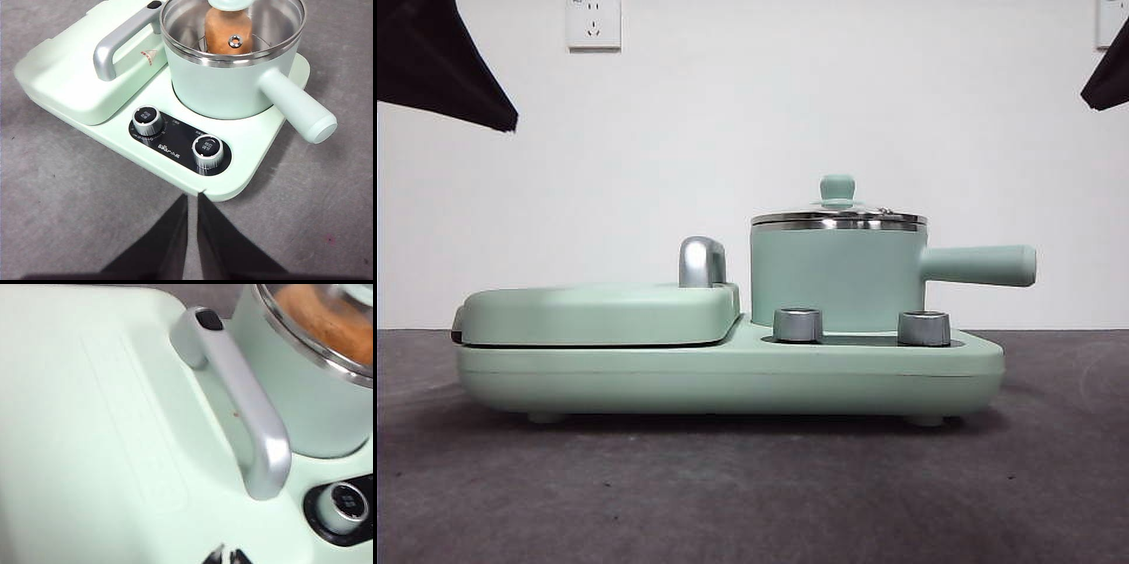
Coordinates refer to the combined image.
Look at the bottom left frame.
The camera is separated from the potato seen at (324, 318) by 0.34 meters.
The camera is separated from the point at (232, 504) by 0.26 meters.
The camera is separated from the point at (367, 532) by 0.31 meters.
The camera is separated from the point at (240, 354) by 0.29 meters.
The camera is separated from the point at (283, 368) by 0.31 meters.
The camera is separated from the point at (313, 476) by 0.34 meters.
